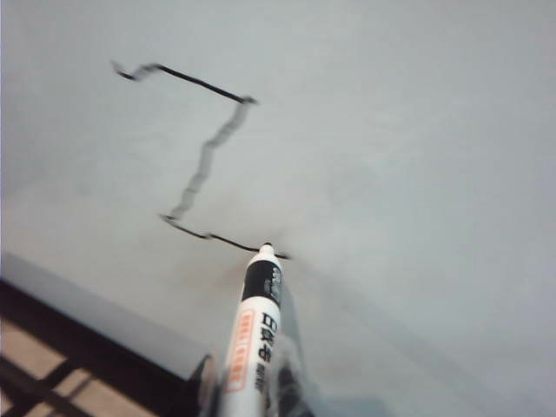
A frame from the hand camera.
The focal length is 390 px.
(1) Work out whether pixel (429, 353) or pixel (339, 376) is the more distant one.
Solution: The more distant is pixel (339, 376).
(2) Is pixel (202, 180) less than 9.5cm from the camera? Yes or no?
Solution: No
(3) Is pixel (43, 306) nearer the camera than pixel (266, 192), or is it the reverse?
Solution: Pixel (266, 192) is in front.
(4) Please determine how far apart pixel (202, 180) and pixel (43, 306) are. Give it in cm.
Solution: roughly 37.9cm
(5) Tell me if pixel (420, 100) is beyond 6cm from the camera. Yes or no?
Solution: Yes
(6) How far into the scene is pixel (435, 151), counting from the camera in cm?
Solution: Maybe 12.7cm.
(7) Give me the direct distance from pixel (420, 100) to pixel (429, 353). Give it in cm.
Solution: About 11.4cm, straight-line.
